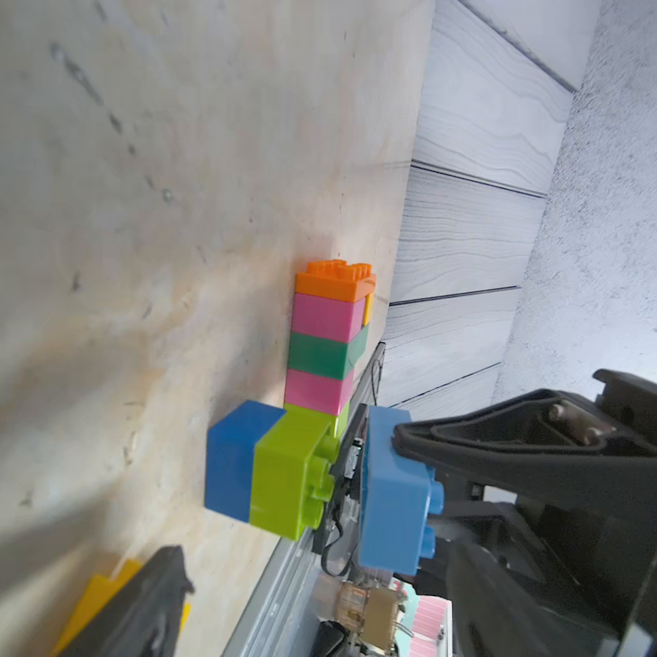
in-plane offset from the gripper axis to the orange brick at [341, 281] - Right: 1.6 cm, up: 3.5 cm.
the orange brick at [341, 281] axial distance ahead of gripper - 10.8 cm.
